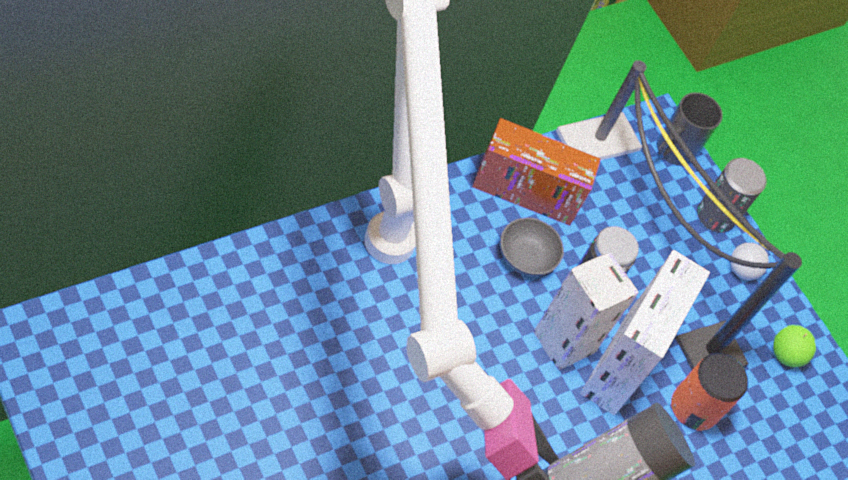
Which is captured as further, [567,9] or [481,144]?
[481,144]

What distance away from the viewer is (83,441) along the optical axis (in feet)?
5.522

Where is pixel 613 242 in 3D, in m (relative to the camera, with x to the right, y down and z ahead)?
(0.264, 0.003, 1.833)

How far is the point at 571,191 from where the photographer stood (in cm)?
193.9

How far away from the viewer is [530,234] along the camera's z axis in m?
1.976

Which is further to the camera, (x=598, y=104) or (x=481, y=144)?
(x=598, y=104)

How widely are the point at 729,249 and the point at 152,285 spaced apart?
2.902 feet

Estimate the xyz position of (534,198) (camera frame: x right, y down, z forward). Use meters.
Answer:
(0.167, -0.063, 1.981)

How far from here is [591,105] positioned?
336.6 centimetres

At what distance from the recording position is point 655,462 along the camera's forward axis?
1552mm

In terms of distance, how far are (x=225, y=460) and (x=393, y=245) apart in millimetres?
394

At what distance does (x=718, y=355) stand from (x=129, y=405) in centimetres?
80.0

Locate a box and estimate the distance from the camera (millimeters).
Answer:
[645, 333], 1711 millimeters

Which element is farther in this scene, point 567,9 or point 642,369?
point 567,9

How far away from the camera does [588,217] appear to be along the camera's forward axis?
2026 millimetres

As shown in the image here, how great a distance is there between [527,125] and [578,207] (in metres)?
0.677

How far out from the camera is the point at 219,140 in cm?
212.1

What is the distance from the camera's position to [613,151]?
2082 mm
